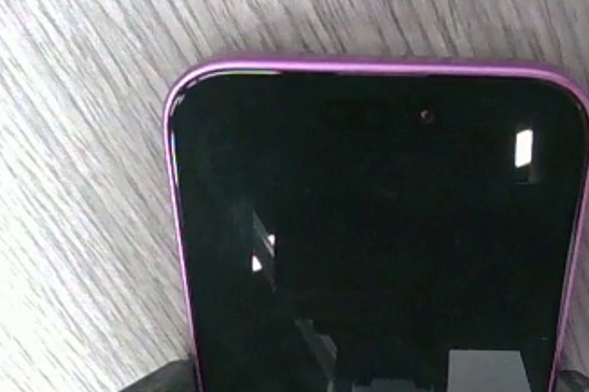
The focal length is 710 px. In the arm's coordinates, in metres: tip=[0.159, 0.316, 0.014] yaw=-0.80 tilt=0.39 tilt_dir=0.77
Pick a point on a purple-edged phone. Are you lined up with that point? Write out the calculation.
Purple-edged phone: pixel (371, 315)
Spot straight below the gripper: (370, 380)
Offset right in the image ≈ 0.000 m
Offset up in the image ≈ 0.021 m
Image right, in the arm's axes = (cos(yaw), sin(yaw)) = (cos(-0.80), sin(-0.80)) = (0.697, -0.717)
Image up, in the arm's axes = (-sin(yaw), cos(yaw)) = (0.717, 0.697)
Move = offset right * image right + offset up * image up = 0.000 * (0.697, -0.717) + 0.021 * (0.717, 0.697) = (0.015, 0.015) m
Target = tip + move = (0.159, 0.316) + (0.015, 0.015) = (0.174, 0.331) m
Distance to move = sqrt(0.015^2 + 0.015^2) = 0.021 m
Lined up (within 0.02 m)? 0.021 >= 0.02, so no
